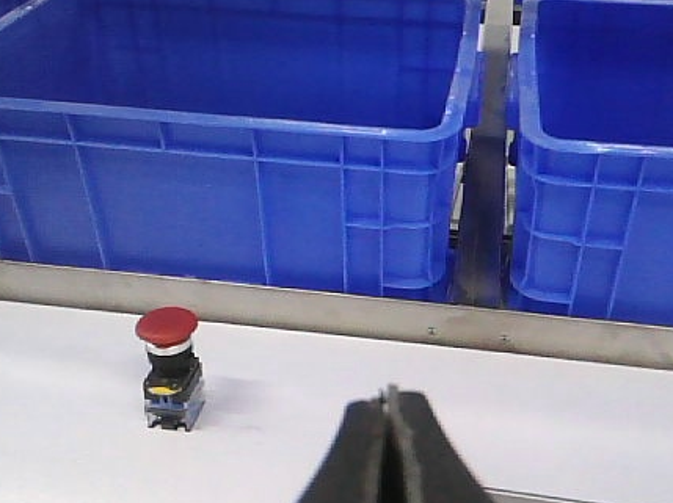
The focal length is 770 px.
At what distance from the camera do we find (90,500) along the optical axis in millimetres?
469

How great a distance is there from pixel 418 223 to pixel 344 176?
0.215 feet

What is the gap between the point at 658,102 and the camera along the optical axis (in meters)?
0.77

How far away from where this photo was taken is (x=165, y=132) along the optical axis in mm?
562

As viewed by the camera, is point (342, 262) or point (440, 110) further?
point (440, 110)

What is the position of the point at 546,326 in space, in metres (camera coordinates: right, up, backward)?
(0.160, -0.057, -0.581)

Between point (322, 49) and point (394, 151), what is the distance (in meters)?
0.33

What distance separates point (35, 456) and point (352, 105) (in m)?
0.49

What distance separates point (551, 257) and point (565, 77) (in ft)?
0.97

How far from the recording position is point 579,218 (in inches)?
20.99

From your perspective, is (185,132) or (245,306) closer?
(185,132)

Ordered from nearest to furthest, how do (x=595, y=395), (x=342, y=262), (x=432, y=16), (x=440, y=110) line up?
(x=595, y=395) < (x=342, y=262) < (x=432, y=16) < (x=440, y=110)

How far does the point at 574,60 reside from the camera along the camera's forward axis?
76.6 cm

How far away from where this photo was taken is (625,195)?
1.681 feet

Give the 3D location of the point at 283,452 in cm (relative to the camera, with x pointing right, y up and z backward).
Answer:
(-3.4, -12.9, -50.2)

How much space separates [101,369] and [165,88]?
401 millimetres

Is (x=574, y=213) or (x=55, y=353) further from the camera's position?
(x=55, y=353)

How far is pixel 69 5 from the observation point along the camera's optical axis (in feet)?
2.64

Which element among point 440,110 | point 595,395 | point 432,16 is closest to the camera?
point 595,395

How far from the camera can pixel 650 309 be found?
22.33 inches

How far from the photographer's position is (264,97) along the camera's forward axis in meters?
0.86

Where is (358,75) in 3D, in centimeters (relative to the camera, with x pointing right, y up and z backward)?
(2.4, 18.9, -82.7)

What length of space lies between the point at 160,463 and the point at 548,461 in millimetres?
246
